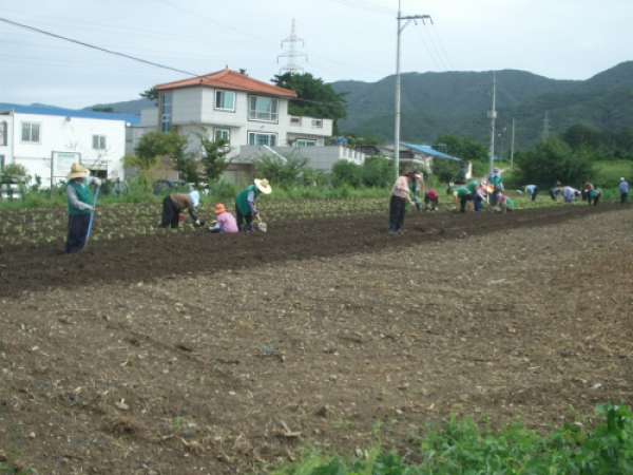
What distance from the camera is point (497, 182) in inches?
1056

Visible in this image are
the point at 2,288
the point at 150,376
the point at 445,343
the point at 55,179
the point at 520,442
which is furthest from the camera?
the point at 55,179

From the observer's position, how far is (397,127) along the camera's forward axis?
3831cm

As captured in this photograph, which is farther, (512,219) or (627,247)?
(512,219)

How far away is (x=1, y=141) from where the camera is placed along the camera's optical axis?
145 feet

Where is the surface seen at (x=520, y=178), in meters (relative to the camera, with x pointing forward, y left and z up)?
(58.78, -15.45, 4.43)

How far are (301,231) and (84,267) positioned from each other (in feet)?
22.6

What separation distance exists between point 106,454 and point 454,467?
1945mm

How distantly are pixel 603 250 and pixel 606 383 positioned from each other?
31.2 ft

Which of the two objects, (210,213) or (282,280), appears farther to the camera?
(210,213)

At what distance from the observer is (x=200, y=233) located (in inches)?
591

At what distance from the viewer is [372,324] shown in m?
7.82

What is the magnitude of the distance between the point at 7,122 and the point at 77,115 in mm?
6226

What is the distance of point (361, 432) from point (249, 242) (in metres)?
9.14

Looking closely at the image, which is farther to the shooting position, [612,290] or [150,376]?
[612,290]

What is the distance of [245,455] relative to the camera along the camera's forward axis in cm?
450

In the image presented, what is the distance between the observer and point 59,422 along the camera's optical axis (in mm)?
4770

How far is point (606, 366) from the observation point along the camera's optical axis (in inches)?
249

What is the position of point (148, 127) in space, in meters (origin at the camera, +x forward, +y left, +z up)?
(56.38, 12.21, 8.00)

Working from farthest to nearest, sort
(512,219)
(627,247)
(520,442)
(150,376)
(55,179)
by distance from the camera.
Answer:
(55,179) → (512,219) → (627,247) → (150,376) → (520,442)

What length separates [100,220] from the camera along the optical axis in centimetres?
1800

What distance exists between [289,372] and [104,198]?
65.4ft

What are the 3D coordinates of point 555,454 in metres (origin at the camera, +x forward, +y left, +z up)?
(4.34, -1.33, -1.21)
